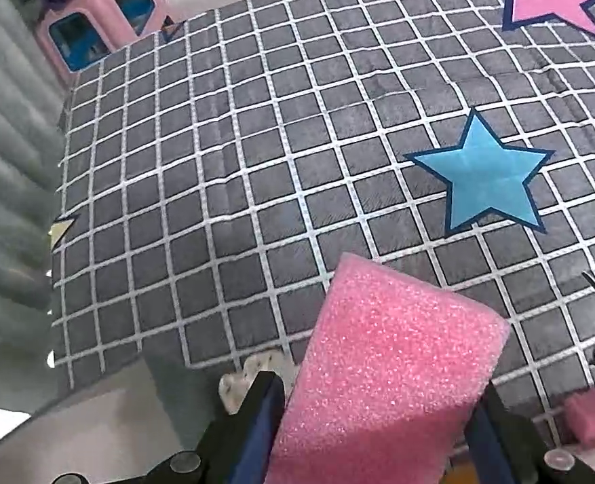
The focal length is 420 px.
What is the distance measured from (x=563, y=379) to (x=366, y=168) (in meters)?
0.241

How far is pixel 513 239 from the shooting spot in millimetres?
306

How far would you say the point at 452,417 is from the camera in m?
0.090

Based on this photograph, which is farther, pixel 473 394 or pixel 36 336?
pixel 36 336

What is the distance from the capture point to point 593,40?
37.3 centimetres

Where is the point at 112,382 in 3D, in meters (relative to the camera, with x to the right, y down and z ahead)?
(-0.117, 0.082, 0.228)

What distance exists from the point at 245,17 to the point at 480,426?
508mm

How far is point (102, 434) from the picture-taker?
21.6 centimetres

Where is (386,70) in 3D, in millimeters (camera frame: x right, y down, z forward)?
(86, -179, 399)

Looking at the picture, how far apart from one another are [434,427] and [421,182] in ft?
0.914

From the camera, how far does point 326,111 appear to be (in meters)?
0.385

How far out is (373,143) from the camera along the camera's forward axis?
0.365m

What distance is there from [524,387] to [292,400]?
0.245 meters

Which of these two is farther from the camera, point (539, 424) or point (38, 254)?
point (38, 254)

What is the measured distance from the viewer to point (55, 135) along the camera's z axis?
1164mm

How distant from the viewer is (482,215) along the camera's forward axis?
0.319 meters

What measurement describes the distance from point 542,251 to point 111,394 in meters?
0.333

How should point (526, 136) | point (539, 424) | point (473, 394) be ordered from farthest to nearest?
point (526, 136)
point (539, 424)
point (473, 394)

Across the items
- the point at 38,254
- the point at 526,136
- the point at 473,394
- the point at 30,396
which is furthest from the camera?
the point at 38,254

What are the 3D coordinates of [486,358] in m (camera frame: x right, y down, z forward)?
(0.045, 0.028, 0.090)

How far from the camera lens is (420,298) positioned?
9.2 cm

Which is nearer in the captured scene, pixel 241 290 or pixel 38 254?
pixel 241 290

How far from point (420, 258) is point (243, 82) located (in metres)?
0.266
